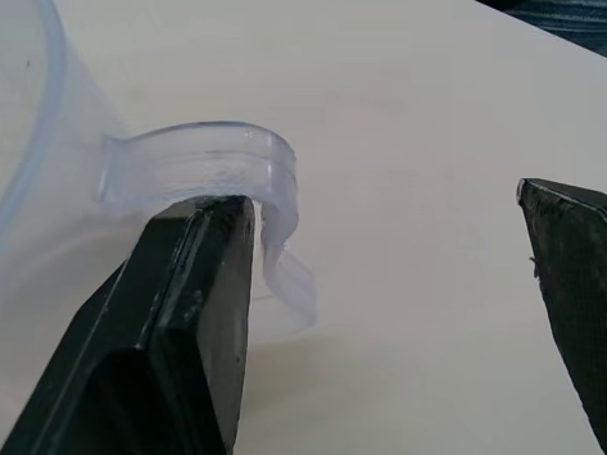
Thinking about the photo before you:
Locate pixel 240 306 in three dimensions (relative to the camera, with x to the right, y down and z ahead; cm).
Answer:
(-0.9, 1.2, 7.7)

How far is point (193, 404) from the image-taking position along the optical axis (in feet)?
0.207

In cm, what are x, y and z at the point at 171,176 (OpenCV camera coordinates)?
(-2.3, -0.9, 9.0)

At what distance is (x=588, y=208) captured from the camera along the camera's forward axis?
0.241ft

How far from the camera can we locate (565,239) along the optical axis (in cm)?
8.0

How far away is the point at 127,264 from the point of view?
67 millimetres

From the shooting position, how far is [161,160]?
3.62 inches

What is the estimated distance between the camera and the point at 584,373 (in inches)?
2.91

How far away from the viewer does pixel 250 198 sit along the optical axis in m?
0.089

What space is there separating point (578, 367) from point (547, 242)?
0.075 feet

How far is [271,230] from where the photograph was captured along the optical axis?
10.8cm

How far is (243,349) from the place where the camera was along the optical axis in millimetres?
79

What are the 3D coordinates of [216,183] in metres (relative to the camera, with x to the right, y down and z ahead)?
(-0.015, -0.008, 0.089)
